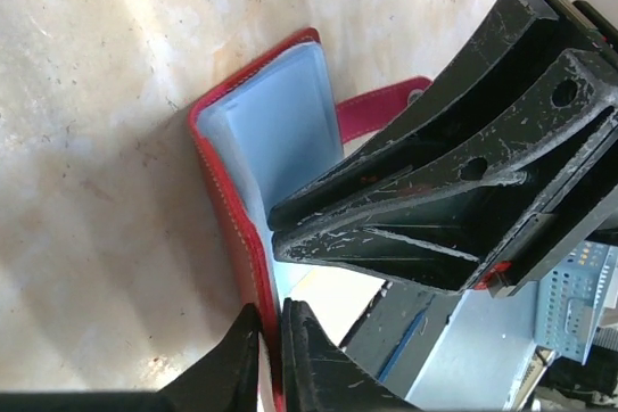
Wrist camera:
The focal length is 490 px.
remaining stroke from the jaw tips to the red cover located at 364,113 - 120 millimeters.
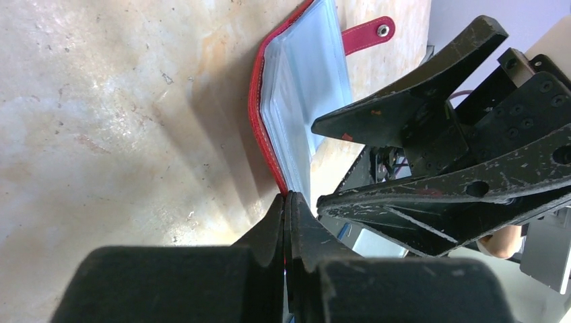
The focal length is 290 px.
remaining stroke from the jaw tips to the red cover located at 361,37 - 146 millimeters.
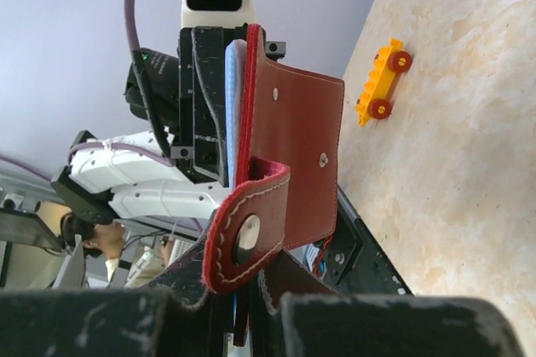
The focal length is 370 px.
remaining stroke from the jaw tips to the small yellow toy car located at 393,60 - 323 millimeters.
